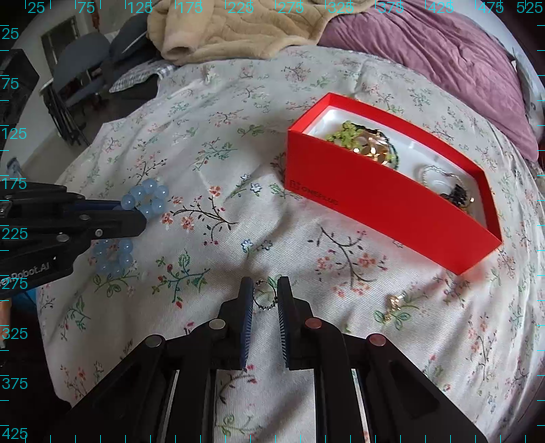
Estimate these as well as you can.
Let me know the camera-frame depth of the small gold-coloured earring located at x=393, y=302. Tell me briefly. Approximately 11.8 cm.
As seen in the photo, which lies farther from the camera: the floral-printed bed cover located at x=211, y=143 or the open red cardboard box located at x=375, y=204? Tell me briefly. the floral-printed bed cover
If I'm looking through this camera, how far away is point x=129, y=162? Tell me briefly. About 21.2 cm.
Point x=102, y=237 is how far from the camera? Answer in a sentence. Its depth is about 9.9 cm.
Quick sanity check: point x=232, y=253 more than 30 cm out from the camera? no
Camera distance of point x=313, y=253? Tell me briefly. Depth: 13.9 cm.
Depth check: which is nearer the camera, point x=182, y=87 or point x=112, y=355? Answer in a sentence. Point x=112, y=355 is nearer.
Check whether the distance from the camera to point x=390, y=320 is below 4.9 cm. no
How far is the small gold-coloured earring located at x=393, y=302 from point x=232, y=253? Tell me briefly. Around 11.7 cm, point to point.
